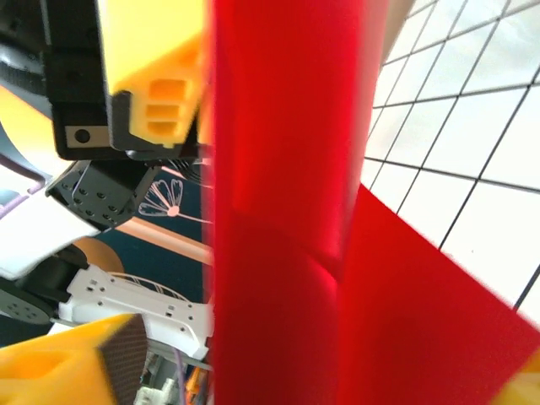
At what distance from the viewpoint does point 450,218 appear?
343 mm

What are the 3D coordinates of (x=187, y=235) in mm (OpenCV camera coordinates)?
(-187, 68, 759)

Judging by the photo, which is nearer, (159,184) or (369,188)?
(369,188)

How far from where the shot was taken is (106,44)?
8.7cm

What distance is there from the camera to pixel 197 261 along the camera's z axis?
789 mm

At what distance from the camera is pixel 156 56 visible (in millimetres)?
84

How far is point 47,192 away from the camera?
0.262 meters

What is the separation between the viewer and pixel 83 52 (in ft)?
0.439

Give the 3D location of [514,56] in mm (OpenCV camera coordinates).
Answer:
(260, -159, 351)

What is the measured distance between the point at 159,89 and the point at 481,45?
46.1 cm

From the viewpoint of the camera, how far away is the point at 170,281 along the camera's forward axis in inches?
30.90

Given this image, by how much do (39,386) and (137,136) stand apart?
81 millimetres

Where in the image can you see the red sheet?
(278, 210)

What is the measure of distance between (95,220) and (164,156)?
0.546 feet

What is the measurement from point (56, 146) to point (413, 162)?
16.52 inches

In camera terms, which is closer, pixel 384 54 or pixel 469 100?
pixel 469 100

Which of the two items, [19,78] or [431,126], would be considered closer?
[19,78]

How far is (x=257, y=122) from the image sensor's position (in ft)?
0.201
